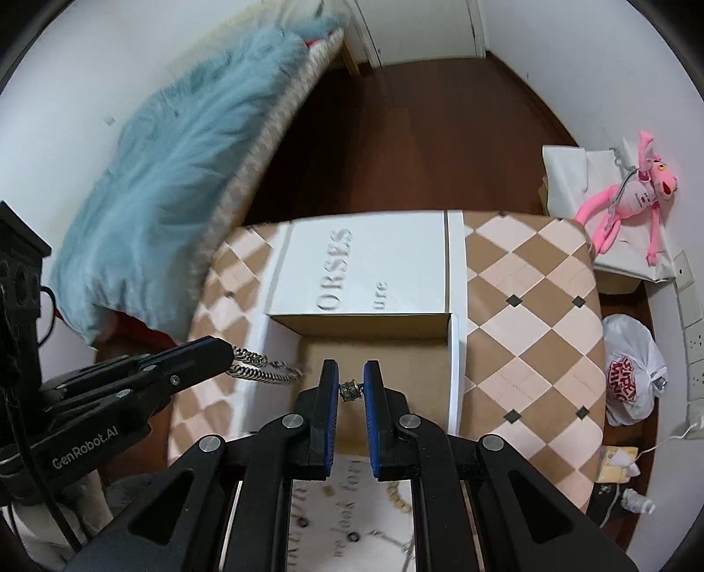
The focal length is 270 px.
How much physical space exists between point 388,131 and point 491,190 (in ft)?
1.965

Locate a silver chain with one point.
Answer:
(260, 372)

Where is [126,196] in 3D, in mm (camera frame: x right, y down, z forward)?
(-453, -211, 383)

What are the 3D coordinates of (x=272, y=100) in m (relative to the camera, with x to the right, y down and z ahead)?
(-0.232, -0.596, 0.631)

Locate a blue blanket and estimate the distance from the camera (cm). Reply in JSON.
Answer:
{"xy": [176, 154], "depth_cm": 44.5}

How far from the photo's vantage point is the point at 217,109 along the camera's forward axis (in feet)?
1.718

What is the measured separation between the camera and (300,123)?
140.8cm

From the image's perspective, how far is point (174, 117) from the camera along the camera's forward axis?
3.557 feet

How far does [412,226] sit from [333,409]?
11.25 inches

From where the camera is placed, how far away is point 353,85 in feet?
4.816

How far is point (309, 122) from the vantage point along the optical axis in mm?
1381

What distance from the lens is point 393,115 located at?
1159mm

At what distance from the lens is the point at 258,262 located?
393mm

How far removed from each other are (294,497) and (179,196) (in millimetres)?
512

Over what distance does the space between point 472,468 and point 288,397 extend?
25.1 centimetres

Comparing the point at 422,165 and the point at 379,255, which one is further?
the point at 422,165

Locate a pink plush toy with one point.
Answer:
[634,198]

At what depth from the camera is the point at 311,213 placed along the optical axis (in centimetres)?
103.8

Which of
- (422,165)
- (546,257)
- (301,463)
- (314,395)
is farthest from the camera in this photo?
(422,165)

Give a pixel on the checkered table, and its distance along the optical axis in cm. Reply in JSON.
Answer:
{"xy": [528, 317], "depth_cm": 23.9}

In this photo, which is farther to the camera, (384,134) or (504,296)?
(384,134)
